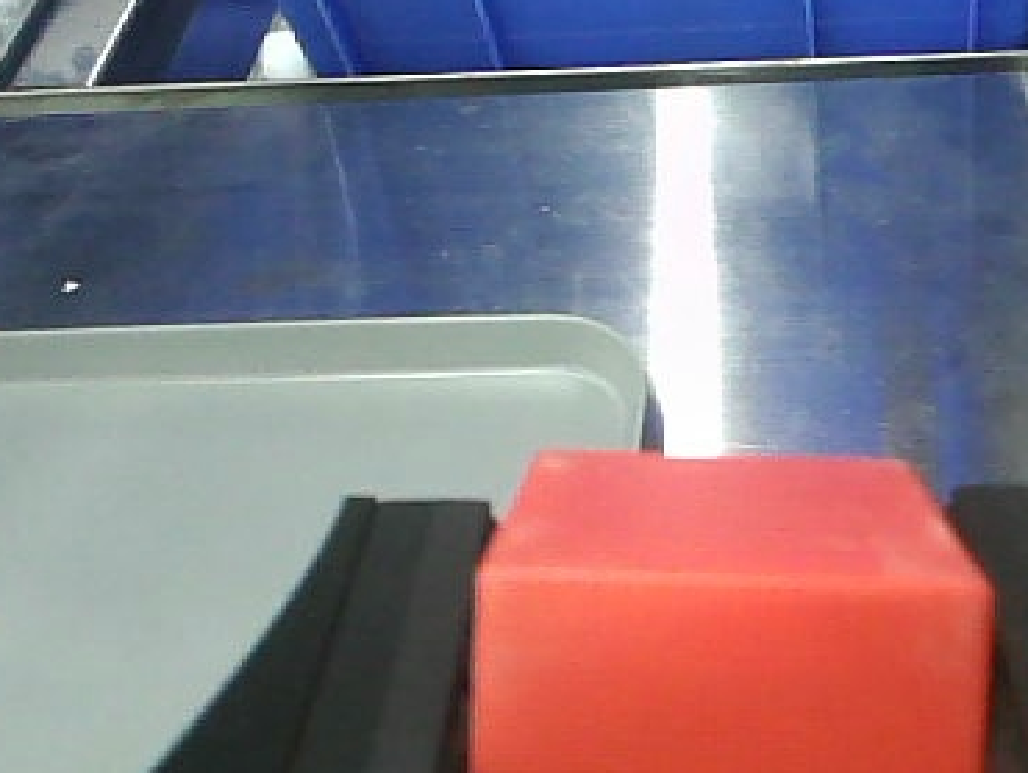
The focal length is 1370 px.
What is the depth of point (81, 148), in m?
0.565
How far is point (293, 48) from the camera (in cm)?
66.7
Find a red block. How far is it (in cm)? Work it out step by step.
Position in the image: (720, 690)
Edges: (470, 689), (993, 689)
Size in pixels = 993 − 470 = 523 px
True size ≈ 3.4 cm
Distance = focal length × true size / size in pixels = 1370 × 3.4 / 523 = 8.9 cm
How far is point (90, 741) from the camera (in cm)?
36.3
